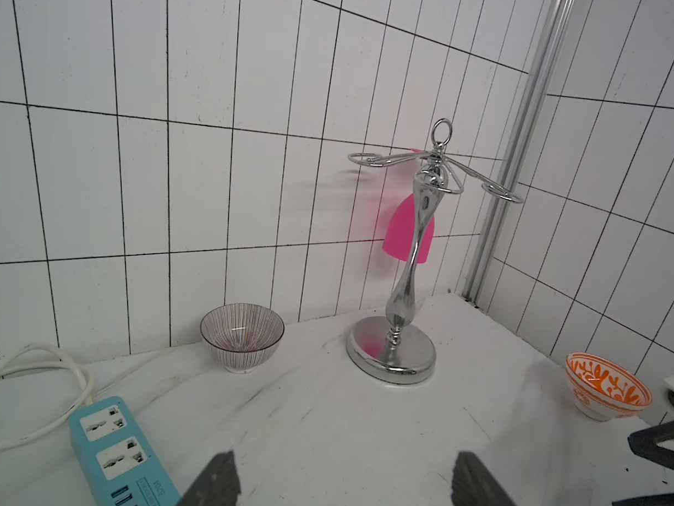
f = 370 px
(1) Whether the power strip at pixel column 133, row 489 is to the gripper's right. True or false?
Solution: False
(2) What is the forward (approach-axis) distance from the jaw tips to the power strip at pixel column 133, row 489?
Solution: 0.133 m
